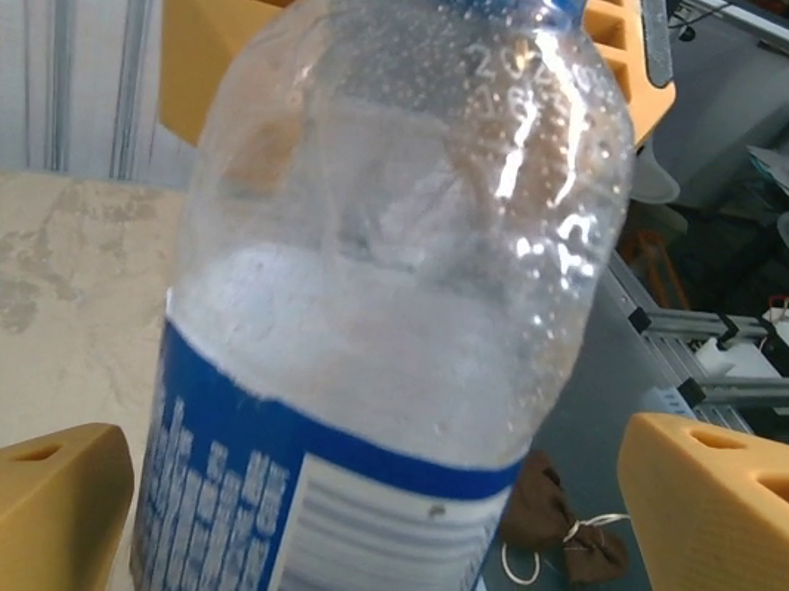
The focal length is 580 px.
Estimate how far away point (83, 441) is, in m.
0.083
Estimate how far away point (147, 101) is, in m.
0.677
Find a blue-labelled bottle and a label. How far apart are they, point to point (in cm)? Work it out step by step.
Blue-labelled bottle: pixel (408, 195), depth ≈ 5.2 cm
Label: pixel (263, 498), depth ≈ 5.9 cm
Offset across the image ≈ 3.4 cm
Depth offset = 5.9 − 5.2 = 0.7 cm
Distance = √(offset across the image² + depth offset²) = √(3.4² + 0.7²) = 3.5 cm
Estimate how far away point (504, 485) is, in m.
0.061
